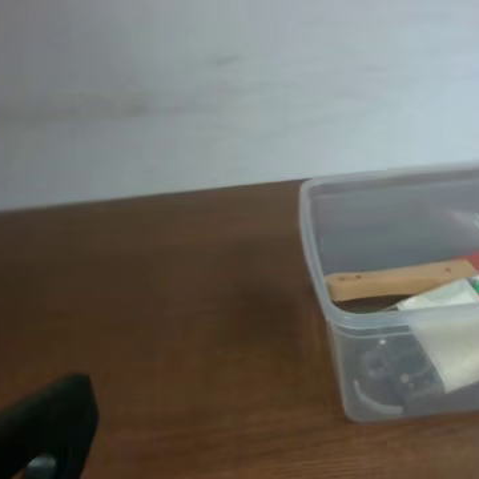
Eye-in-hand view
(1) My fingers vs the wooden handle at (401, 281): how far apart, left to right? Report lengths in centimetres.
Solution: Roughly 8.0 centimetres right.
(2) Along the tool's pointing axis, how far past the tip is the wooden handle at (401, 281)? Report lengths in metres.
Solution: 0.235 metres ahead.
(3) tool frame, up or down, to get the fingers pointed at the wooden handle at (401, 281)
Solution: It's down.
